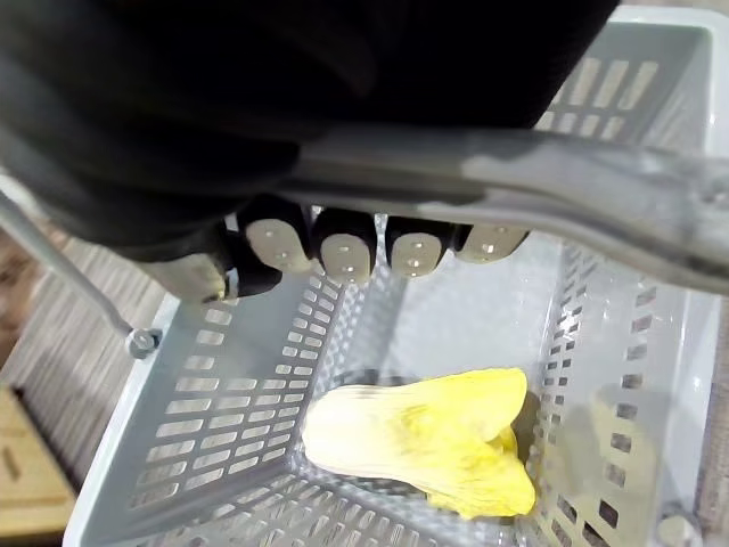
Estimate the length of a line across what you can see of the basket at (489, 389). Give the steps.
True size: about 24.4 cm
Edge pixels: (124, 389), (709, 389)
Apparent size = 709 - 124 = 585 px
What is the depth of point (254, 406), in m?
0.274
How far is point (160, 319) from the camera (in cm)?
19.0
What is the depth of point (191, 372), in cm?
21.1
